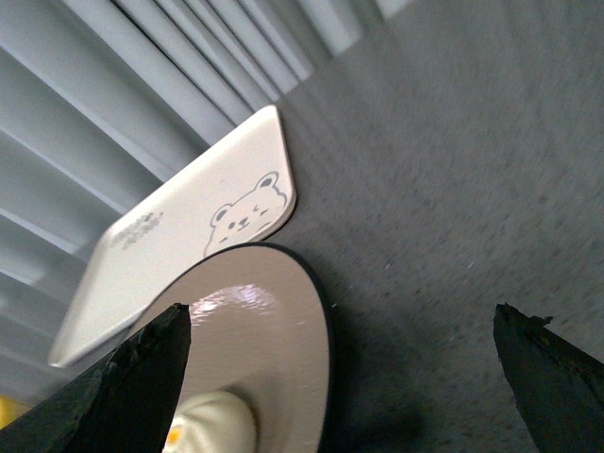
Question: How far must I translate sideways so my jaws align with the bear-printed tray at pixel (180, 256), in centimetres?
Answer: Left: 15.4 cm

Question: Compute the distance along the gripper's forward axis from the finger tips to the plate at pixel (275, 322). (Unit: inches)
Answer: About 4.2 in

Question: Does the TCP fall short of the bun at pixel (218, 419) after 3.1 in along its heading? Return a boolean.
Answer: False

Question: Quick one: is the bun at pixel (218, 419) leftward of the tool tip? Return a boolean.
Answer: True

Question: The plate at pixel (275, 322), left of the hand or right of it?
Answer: Left

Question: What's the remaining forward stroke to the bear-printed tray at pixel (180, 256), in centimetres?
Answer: About 29.7 cm

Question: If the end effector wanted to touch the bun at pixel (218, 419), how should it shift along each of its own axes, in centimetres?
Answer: Left: 5.2 cm, down: 11.3 cm, forward: 4.3 cm

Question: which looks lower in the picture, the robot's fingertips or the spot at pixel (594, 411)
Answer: The spot at pixel (594, 411)

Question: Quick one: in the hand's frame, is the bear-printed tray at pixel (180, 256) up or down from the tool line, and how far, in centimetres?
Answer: Down: 18.1 cm

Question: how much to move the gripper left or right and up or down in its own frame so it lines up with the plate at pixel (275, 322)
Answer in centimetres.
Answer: Left: 2.6 cm, down: 10.4 cm

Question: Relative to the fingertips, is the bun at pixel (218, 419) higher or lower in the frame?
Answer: Lower

